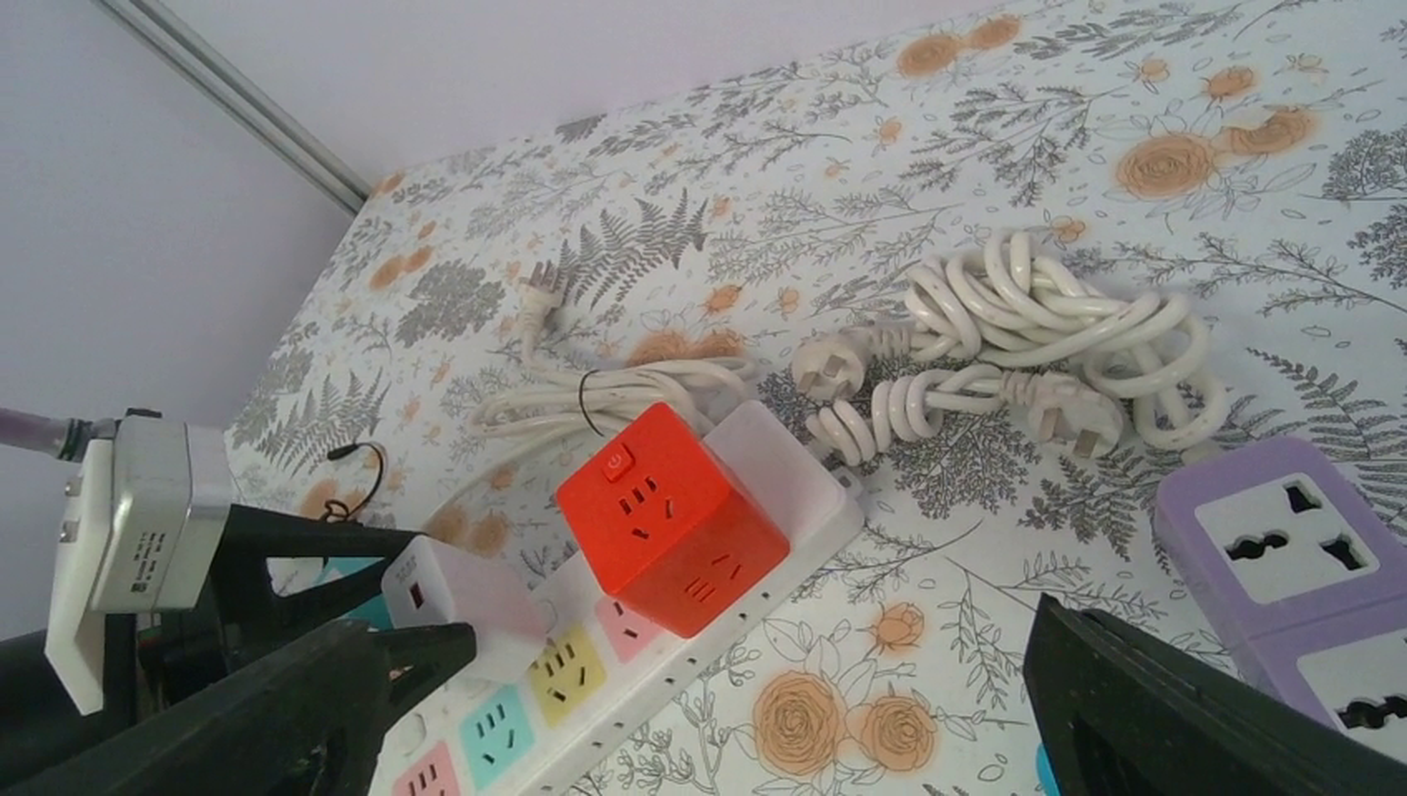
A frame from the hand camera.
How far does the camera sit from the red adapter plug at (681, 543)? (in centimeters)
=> 24.8cm
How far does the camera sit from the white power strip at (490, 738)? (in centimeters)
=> 31.3cm
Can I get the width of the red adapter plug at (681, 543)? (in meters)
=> 0.079m
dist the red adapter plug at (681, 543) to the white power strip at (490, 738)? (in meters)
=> 0.147m
